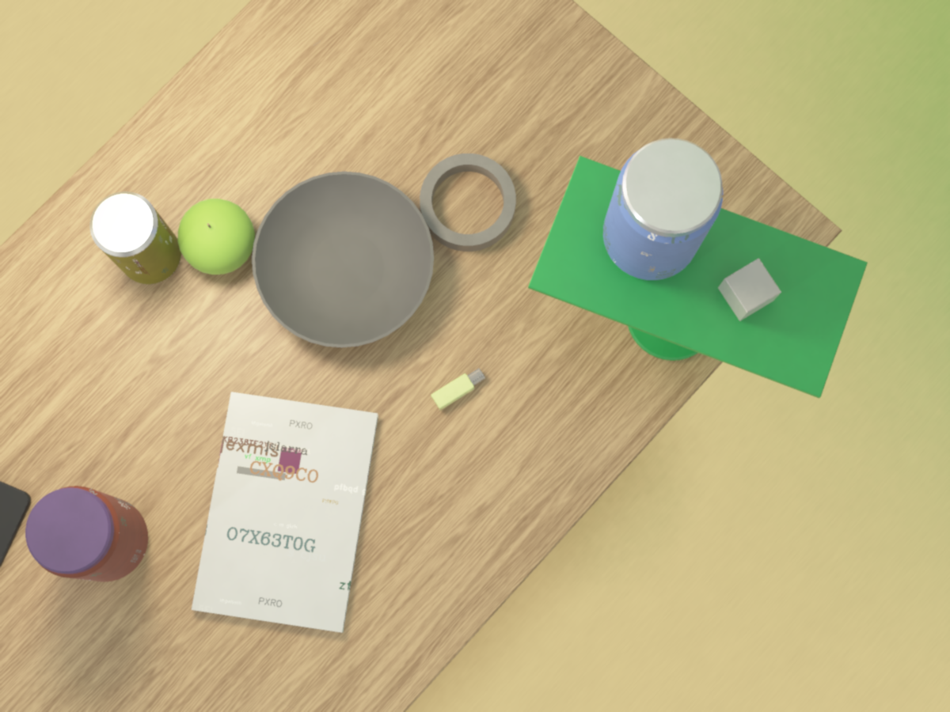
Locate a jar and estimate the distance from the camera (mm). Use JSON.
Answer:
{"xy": [662, 208], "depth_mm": 1163}

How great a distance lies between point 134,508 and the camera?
1434 mm

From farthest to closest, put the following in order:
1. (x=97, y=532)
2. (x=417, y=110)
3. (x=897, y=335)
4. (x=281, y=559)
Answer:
(x=897, y=335) → (x=417, y=110) → (x=281, y=559) → (x=97, y=532)

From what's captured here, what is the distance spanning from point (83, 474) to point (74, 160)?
3.288ft

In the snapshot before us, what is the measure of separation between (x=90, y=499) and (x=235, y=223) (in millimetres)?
317

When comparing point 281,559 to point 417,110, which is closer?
point 281,559

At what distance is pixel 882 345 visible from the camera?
89.25 inches

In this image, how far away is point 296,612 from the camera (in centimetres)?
142.2

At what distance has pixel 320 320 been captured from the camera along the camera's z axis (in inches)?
58.06

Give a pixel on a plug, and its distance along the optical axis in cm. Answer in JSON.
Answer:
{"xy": [457, 388], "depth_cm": 146.2}

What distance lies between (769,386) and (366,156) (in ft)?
3.186

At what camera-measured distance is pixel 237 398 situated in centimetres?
146.2

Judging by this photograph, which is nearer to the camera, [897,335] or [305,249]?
[305,249]

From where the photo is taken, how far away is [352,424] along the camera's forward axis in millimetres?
1457

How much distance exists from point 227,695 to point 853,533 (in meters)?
1.152

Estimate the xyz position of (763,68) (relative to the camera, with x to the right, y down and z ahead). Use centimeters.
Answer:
(47.7, -47.6, 235.4)

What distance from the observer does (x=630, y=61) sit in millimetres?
1543

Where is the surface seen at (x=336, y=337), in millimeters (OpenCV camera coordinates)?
(-142, -19, 1456)

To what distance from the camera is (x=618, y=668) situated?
7.129ft
